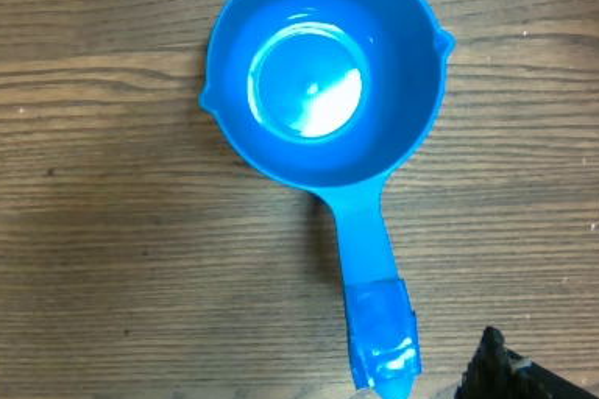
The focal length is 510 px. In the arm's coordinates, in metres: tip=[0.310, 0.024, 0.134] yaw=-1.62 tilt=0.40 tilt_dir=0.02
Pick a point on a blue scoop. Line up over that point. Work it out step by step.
Blue scoop: at (331, 45)
Spot straight below the gripper: (240, 242)
Offset right in the picture ≈ 0.039 m
Offset up in the picture ≈ 0.088 m
Picture right, in the arm's axes = (cos(yaw), sin(yaw)) = (cos(-1.62), sin(-1.62)) = (-0.049, -0.999)
Picture up, in the arm's axes = (-sin(yaw), cos(yaw)) = (0.999, -0.049)
Move = offset right × picture right + offset up × picture up = 0.039 × (-0.049, -0.999) + 0.088 × (0.999, -0.049) = (0.086, -0.043) m
Goal = tip + move = (0.310, 0.024) + (0.086, -0.043) = (0.396, -0.019) m
Distance to move = √(0.086² + (-0.043)²) = 0.096 m
Lined up before the move (within 0.02 m)? 0.096 ≥ 0.02, so no
